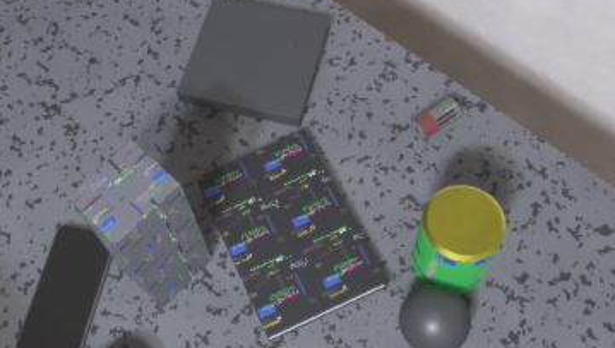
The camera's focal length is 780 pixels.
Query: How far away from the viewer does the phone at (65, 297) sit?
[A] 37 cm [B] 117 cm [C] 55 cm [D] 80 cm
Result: D
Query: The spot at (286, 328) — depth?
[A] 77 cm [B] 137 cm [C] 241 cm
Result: A
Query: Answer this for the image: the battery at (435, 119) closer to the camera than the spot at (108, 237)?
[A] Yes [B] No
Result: B
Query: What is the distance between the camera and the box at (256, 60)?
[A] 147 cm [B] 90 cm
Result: B
